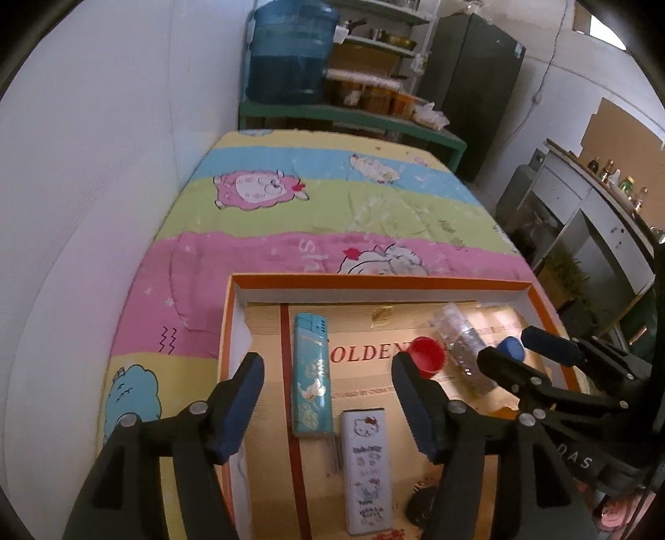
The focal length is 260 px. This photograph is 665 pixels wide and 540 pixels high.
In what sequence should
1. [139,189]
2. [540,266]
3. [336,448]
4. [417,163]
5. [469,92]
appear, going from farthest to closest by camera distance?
[469,92], [540,266], [417,163], [139,189], [336,448]

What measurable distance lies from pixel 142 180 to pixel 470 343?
1.078 feet

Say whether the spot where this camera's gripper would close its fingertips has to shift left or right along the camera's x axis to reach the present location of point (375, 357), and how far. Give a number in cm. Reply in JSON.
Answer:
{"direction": "right", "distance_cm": 3.2}

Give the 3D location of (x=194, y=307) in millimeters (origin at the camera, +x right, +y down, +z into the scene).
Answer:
(-103, 13, 175)

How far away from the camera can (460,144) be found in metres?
0.744

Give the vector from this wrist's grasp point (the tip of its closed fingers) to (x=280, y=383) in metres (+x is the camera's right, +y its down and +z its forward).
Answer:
(-0.030, 0.023, 0.019)

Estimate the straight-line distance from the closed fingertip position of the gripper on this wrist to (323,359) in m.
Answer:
0.023

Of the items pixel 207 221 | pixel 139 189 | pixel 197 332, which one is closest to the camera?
pixel 197 332

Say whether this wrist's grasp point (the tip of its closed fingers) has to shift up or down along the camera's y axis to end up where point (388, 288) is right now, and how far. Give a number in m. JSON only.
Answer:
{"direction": "up", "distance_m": 0.037}

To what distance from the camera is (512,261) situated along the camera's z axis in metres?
0.298

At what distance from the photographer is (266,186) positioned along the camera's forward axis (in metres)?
0.298

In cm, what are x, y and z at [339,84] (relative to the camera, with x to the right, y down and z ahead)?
(3.3, -68.3, 64.0)

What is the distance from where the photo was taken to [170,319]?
0.538ft

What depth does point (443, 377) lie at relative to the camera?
16.9 centimetres

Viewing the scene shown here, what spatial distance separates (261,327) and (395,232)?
183mm

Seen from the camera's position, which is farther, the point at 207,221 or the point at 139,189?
the point at 207,221

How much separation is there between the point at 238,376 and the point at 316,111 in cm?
79.9

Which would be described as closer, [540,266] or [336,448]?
[336,448]

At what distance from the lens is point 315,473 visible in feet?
0.385

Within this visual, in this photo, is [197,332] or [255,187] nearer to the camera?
[197,332]

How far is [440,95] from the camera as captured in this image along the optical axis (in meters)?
1.284

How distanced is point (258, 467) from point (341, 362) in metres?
0.087

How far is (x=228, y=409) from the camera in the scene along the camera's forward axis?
75mm

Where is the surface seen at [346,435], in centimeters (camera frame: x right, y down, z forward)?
(1.0, 7.9, 12.3)

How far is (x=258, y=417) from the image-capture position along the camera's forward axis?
13.3 centimetres

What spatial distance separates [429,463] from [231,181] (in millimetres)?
361

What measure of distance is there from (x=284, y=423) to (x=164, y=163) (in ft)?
0.984
